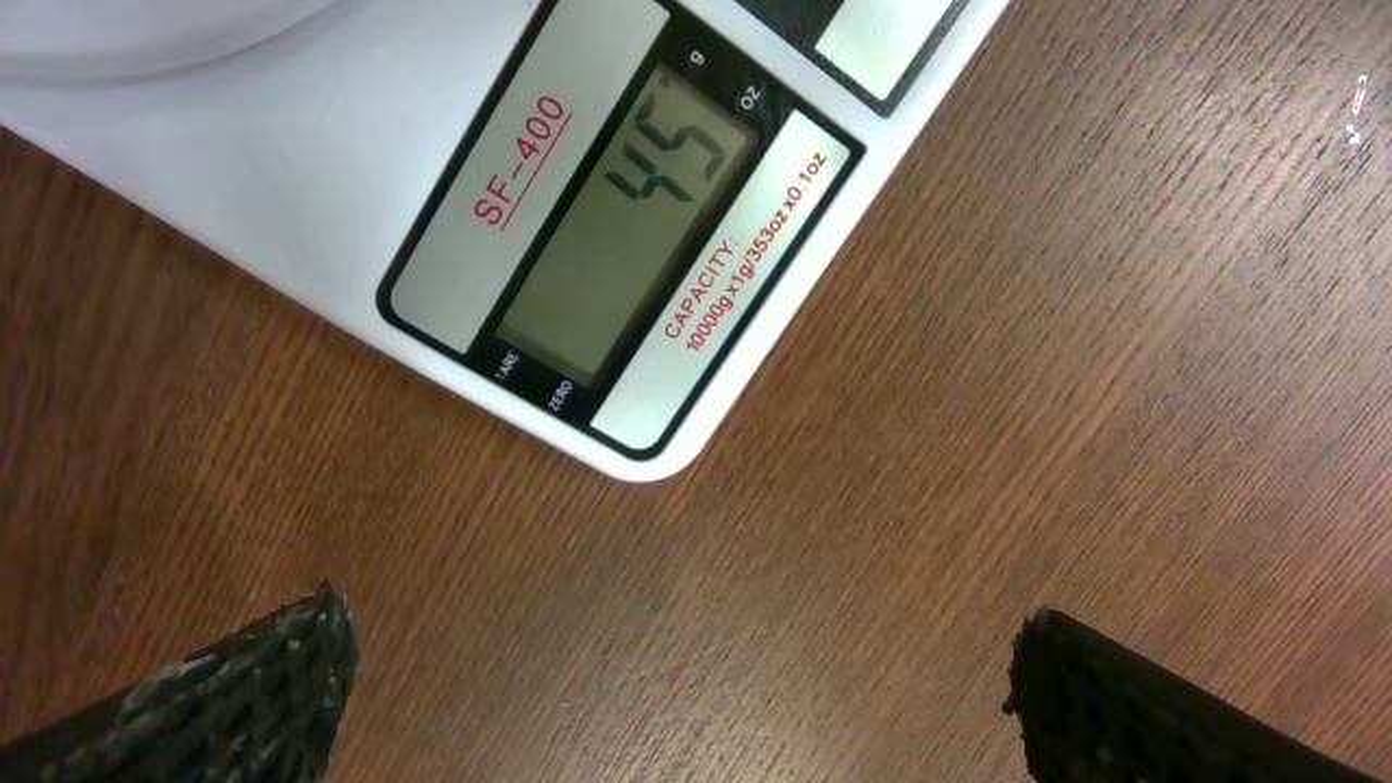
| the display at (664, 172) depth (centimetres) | 12 |
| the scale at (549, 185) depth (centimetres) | 11 |
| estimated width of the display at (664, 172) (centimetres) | 2 |
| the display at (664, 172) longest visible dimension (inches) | 2 |
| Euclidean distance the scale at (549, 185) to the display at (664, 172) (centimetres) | 2 |
